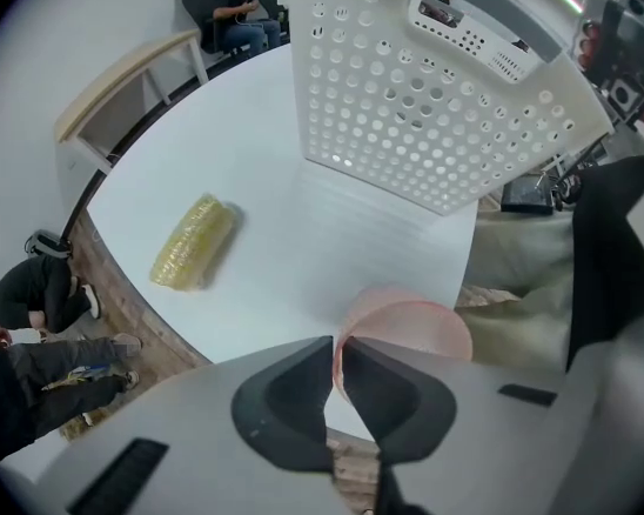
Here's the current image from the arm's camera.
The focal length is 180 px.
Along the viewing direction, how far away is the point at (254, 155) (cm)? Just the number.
21.7
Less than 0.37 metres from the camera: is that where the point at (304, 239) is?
yes
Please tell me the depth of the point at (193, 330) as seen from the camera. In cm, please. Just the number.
18.1
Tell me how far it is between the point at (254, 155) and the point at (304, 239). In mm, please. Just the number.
142
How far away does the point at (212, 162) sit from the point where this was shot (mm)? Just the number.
212
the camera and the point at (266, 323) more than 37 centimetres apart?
no
